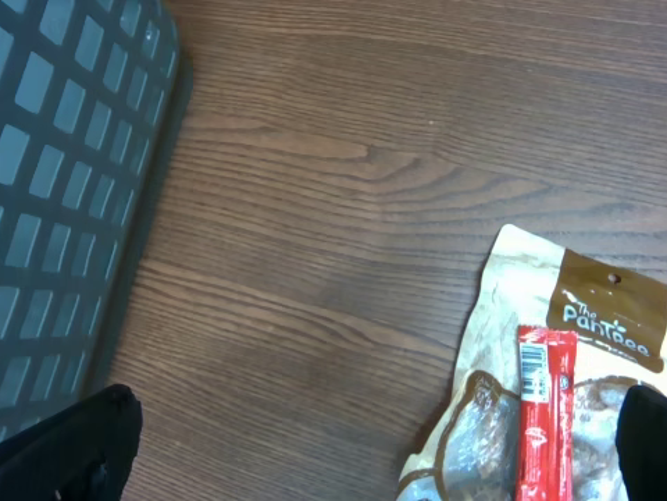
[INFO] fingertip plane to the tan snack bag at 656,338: 15.0 cm.
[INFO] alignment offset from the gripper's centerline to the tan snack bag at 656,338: 17.1 cm right, then 9.4 cm down.
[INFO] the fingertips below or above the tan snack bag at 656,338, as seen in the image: Below.
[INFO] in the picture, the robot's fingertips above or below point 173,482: Above.
